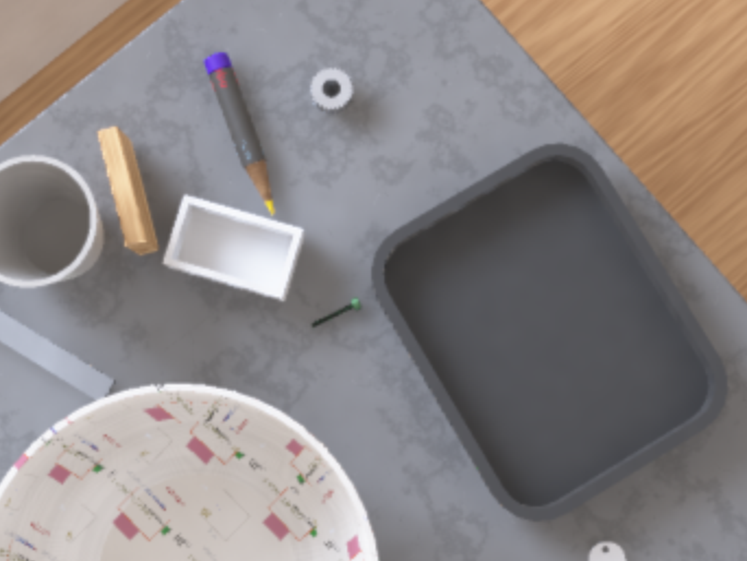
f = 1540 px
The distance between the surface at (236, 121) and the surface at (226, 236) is 7 centimetres.
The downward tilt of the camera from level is 85°.
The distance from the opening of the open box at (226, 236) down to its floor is 2 centimetres.
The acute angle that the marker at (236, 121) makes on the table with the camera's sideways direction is 69°.
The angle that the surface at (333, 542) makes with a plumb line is 40°.
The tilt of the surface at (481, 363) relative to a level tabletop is 0°.
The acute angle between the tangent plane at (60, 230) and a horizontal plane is 0°.
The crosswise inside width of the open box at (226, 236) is 3 centimetres.
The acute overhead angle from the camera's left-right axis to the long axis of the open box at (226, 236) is 16°.
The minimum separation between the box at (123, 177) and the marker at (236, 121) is 6 centimetres.
